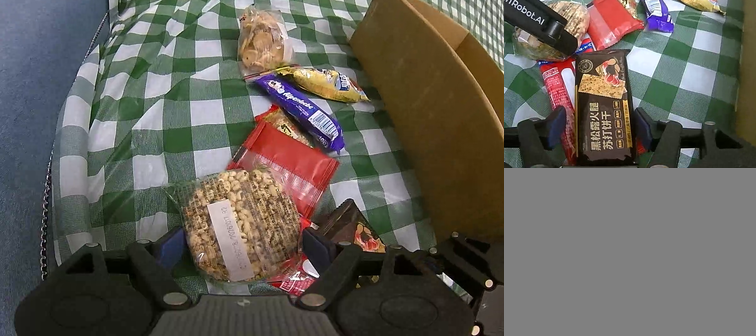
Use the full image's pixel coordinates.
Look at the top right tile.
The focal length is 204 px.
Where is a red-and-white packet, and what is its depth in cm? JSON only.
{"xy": [558, 90], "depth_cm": 18.8}
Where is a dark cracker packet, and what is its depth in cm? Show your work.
Pixel: (602, 109)
Edge pixels: (578, 107), (632, 106)
Size in pixels = sqrt((632 - 578)**2 + (107 - 106)**2) = 54 px
Physical size ~ 3.7 cm
Depth = focal length * physical size / size in pixels = 204 * 3.7 / 54 = 14.0 cm
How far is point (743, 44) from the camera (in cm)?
19.4
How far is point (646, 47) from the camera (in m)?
0.218
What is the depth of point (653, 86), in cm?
19.0
